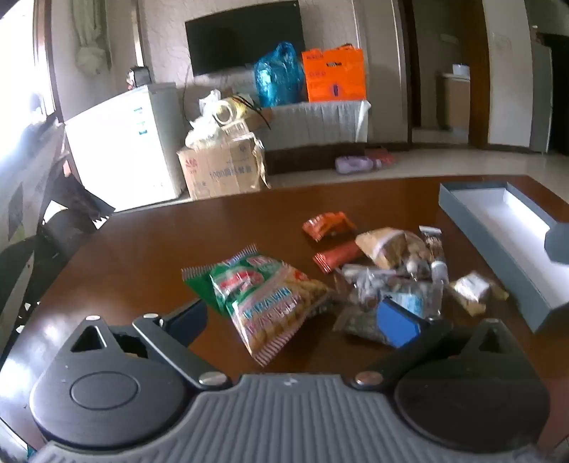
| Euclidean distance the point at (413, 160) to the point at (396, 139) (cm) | 34 |
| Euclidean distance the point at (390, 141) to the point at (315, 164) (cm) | 84 |
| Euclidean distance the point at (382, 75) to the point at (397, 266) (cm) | 220 |
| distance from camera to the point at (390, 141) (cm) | 216 |
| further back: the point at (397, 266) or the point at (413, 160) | point at (413, 160) |
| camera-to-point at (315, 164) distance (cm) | 190 |
